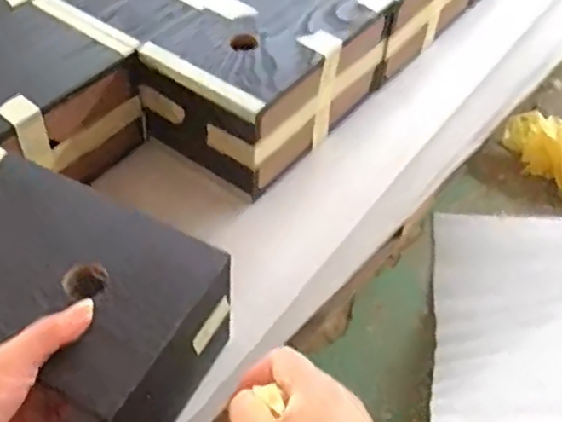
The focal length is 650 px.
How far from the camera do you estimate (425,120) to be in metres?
0.678

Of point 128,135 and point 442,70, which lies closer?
point 128,135

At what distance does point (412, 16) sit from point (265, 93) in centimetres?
24.2

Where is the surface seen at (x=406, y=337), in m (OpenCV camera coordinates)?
(0.184, 0.187, 0.975)

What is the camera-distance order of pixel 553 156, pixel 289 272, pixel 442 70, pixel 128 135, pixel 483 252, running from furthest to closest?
pixel 553 156, pixel 483 252, pixel 442 70, pixel 128 135, pixel 289 272

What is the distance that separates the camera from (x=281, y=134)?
584mm

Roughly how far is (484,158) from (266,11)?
0.722 metres

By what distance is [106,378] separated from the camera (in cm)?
36.3

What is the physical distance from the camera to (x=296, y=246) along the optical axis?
0.567 m

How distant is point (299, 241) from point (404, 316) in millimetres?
476

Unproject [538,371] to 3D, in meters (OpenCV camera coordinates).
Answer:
(0.282, 0.177, 0.738)

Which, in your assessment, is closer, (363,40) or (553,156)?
(363,40)

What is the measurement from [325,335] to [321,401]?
582 mm

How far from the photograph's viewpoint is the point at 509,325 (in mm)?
842

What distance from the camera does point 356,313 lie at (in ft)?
3.126

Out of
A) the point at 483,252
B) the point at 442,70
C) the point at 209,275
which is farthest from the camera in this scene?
the point at 483,252

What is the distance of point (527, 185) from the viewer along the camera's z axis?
3.854 ft

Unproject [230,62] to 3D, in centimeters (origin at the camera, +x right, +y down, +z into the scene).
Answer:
(-4.5, -12.8, 56.3)

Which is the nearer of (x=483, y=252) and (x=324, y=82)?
(x=324, y=82)

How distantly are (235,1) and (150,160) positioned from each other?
0.566ft

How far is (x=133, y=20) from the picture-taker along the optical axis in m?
0.602

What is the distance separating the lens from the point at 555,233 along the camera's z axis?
3.375ft

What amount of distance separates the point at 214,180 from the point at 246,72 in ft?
0.384
